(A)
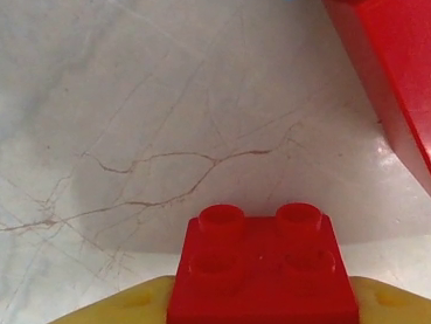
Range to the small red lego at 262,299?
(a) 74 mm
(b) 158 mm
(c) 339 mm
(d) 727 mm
a
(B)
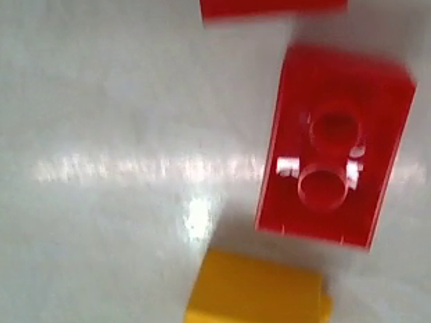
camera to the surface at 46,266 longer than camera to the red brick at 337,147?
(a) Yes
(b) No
a
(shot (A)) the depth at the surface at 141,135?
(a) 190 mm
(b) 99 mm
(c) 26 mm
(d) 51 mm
b
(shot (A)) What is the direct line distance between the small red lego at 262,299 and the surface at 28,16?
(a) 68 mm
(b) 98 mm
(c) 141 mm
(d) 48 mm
a
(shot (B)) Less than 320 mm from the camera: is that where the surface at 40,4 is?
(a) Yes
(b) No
a
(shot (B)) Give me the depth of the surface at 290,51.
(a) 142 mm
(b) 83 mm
a
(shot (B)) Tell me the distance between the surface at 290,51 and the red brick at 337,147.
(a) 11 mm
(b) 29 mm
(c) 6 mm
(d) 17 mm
b
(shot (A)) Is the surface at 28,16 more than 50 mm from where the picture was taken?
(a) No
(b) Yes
b
